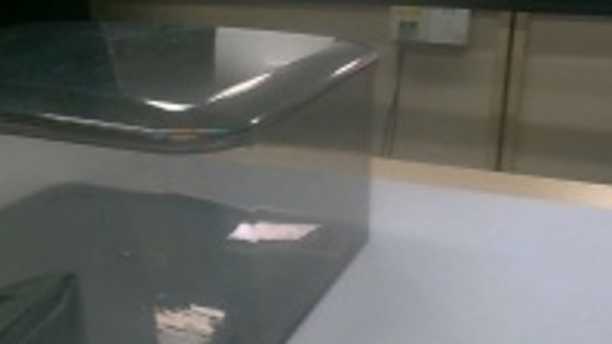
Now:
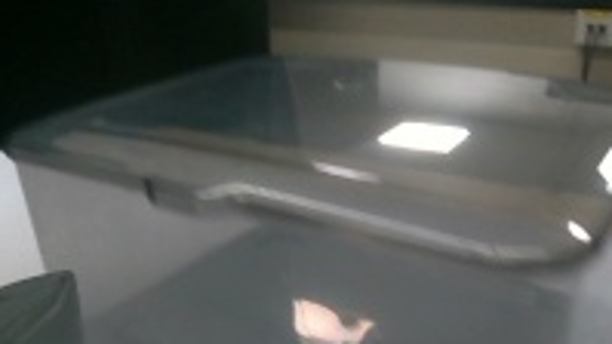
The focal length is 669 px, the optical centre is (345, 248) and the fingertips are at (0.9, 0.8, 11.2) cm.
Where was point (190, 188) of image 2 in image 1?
out of view
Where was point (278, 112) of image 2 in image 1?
[35, 60]
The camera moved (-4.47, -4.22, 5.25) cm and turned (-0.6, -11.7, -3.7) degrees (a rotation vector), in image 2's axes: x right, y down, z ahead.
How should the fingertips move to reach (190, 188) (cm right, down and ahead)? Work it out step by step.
In image 1: out of view, so can't triangulate
Depth by eye ≈ 21.5 cm
Right of the camera = (x − centre x) × depth / focal length = (190 − 345) × 21.5 / 669 = -5.0 cm
Down from the camera = (y − centre y) × depth / focal length = (188 − 248) × 21.5 / 669 = -1.9 cm
Offset = (right, down, depth) − fingertips = (-5.0, -1.9, 21.5) − (0.9, 0.8, 11.2) = (-5.9, -2.7, 10.3) cm
Between the fingers? no
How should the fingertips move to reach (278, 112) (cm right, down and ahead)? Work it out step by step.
In image 1: (35, 60)
Lens distortion: small
Without the rotation = (35, 60) rotated by (0.6, 11.7, 3.7) degrees = (200, 51)
Shift in x = 200 − 278 = -78 px
Pixels from centre = 200 − 345 = -145 px
Depth = (focal length × move right − pixels from centre × move ahead) / shift = (669 × (-4.47) − (-145) × 5.25) / (-78) = (-2990.43 − (-761.25)) / (-78) = -2229.18 / (-78) = 28.6 cm
Right of the camera = (x − centre x) × depth / focal length = (278 − 345) × 28.6 / 669 = -2.9 cm
Down from the camera = (y − centre y) × depth / focal length = (112 − 248) × 28.6 / 669 = -5.8 cm
Offset = (right, down, depth) − fingertips = (-2.9, -5.8, 28.6) − (0.9, 0.8, 11.2) = (-3.8, -6.6, 17.4) cm
Between the fingers? no
